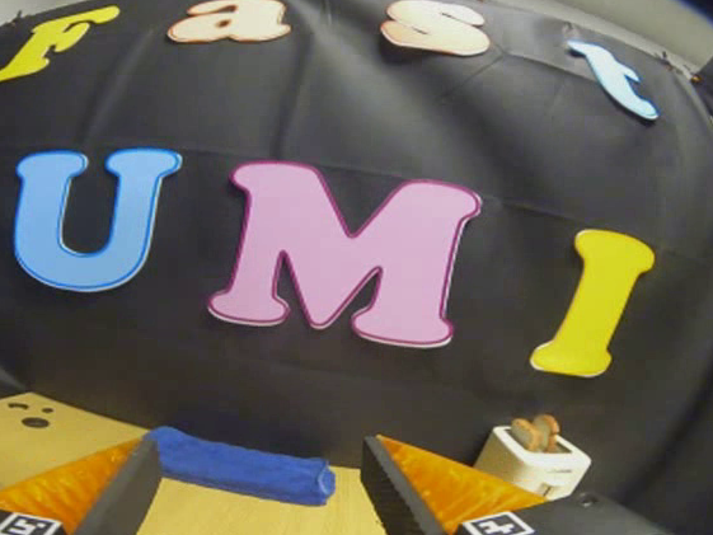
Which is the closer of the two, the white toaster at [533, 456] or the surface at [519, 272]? the white toaster at [533, 456]
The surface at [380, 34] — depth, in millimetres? roughly 762 mm
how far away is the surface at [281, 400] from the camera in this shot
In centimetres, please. roughly 63.5 cm
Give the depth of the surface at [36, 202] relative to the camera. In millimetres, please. roughly 607 mm
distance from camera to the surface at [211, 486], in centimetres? roughly 52.5 cm
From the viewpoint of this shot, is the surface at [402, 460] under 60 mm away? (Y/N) N
